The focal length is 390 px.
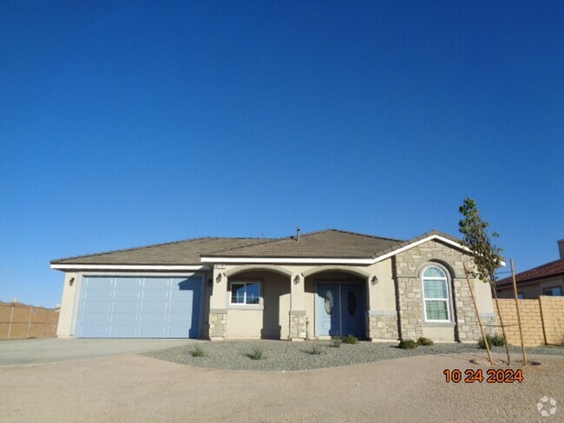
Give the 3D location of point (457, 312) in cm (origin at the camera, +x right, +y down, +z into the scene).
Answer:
(654, 376, 1438)

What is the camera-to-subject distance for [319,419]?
561 cm

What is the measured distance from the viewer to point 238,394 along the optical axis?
695 centimetres

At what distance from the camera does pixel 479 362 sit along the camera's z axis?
9070 mm

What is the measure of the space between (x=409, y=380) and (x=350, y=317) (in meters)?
8.45

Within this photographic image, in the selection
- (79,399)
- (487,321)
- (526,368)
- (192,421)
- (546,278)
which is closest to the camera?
(192,421)

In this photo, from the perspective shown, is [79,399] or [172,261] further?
[172,261]

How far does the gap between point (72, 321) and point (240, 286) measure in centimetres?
736

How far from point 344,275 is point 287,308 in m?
2.78

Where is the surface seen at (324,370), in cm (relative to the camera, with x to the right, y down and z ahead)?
(97, 361, 875)

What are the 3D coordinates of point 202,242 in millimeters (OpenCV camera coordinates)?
(-4192, 1626, 20391)

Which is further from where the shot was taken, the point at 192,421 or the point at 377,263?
the point at 377,263

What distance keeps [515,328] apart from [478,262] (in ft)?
21.8

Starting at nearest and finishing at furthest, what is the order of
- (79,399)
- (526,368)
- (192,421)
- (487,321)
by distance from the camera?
(192,421) → (79,399) → (526,368) → (487,321)

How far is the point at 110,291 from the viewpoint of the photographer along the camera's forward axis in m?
17.0

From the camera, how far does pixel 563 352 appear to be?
37.9 ft

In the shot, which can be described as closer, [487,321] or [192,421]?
[192,421]

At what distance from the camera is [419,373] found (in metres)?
8.28

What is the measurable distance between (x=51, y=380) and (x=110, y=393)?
1.71m

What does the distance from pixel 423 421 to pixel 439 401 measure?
110 centimetres

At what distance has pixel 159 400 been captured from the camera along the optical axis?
262 inches

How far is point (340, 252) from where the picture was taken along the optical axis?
616 inches

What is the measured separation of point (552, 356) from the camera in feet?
33.8
